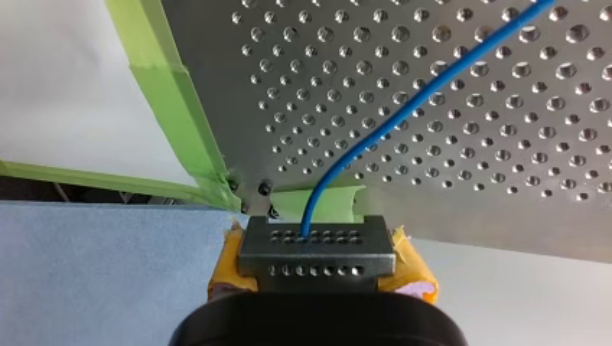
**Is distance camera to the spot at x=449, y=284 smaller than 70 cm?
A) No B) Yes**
B

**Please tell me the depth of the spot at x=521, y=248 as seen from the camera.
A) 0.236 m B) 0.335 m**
B

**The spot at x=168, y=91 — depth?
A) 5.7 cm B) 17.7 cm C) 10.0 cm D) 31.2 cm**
D

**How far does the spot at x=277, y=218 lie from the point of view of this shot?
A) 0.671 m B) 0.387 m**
B

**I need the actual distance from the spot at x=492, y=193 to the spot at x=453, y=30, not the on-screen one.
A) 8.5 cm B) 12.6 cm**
B

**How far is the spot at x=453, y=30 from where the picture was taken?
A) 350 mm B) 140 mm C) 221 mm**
C

